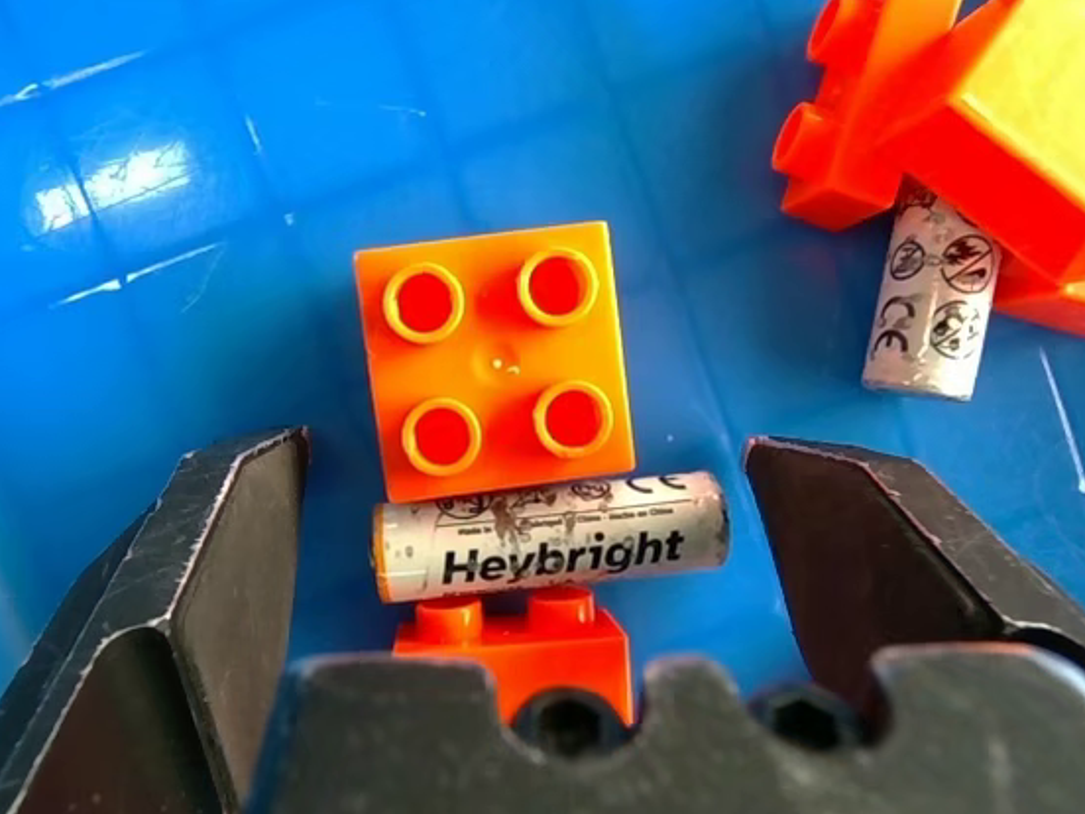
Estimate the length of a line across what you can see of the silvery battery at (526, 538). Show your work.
Physical span ≈ 4.6 cm
Edge pixels: (374, 556), (727, 515)
Span in pixels = √((727 − 374)² + (556 − 515)²) = 355 px
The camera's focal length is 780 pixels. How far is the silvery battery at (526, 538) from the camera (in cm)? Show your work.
Depth = focal length × physical span ÷ span in pixels = 780 × 4.6 ÷ 355 = 10.1 cm
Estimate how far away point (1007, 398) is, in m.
0.12
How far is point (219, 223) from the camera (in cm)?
11.1
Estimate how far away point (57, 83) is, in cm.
10.9
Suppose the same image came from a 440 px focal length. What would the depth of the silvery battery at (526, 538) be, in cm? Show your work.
Depth = focal length × physical span ÷ span in pixels = 440 × 4.6 ÷ 355 = 5.7 cm
